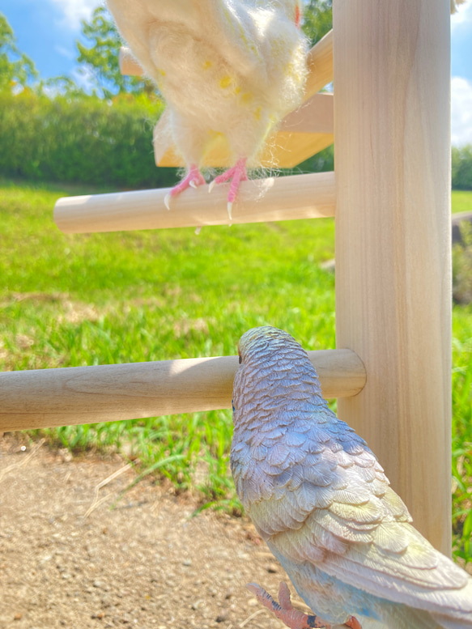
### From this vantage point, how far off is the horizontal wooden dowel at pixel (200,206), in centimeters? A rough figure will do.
About 26 centimeters.

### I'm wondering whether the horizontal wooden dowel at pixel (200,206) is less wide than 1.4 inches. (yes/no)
yes

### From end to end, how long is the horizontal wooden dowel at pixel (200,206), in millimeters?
120 millimeters, roughly.

